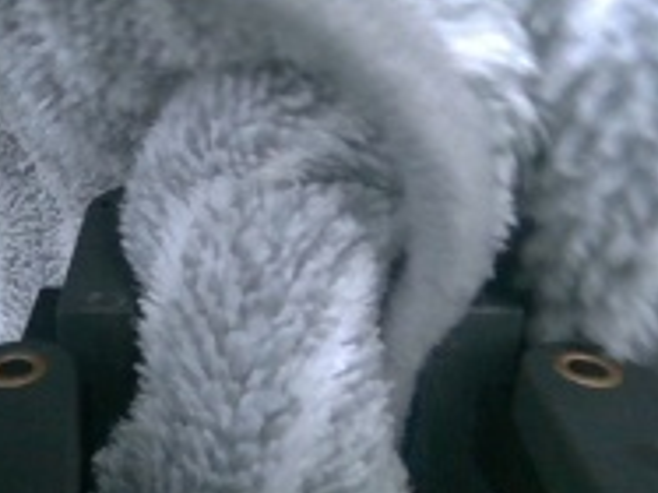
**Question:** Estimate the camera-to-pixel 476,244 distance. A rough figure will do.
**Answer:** 78 mm.

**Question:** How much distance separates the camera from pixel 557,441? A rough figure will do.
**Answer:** 70 mm.

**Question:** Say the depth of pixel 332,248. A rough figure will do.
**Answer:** 75 mm.

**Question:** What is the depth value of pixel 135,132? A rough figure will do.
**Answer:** 90 mm.

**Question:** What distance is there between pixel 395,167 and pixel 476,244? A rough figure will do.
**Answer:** 11 mm.

